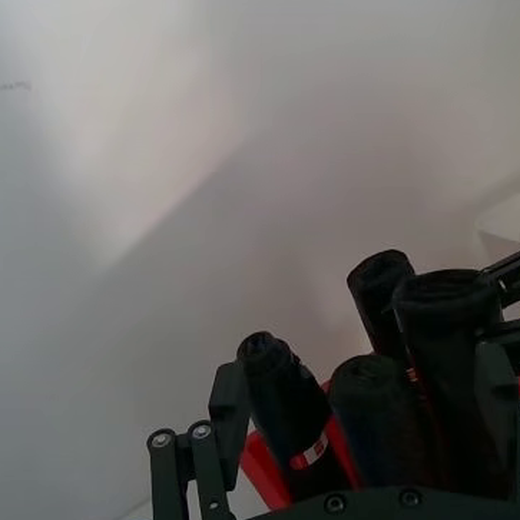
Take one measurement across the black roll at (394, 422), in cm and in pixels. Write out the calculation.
Actual span ~ 3.7 cm
Opposite edges: (346, 439), (421, 414)
Span in the image = sqrt((421 - 346)**2 + (439 - 414)**2) = 79 px
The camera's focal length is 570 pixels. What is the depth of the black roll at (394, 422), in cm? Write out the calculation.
Depth = focal length * actual span / span in the image = 570 * 3.7 / 79 = 26.7 cm
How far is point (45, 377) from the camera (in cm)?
42.4
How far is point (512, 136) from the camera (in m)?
0.615
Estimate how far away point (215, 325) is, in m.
0.483
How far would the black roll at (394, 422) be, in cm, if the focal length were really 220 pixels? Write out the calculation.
Depth = focal length * actual span / span in the image = 220 * 3.7 / 79 = 10.3 cm
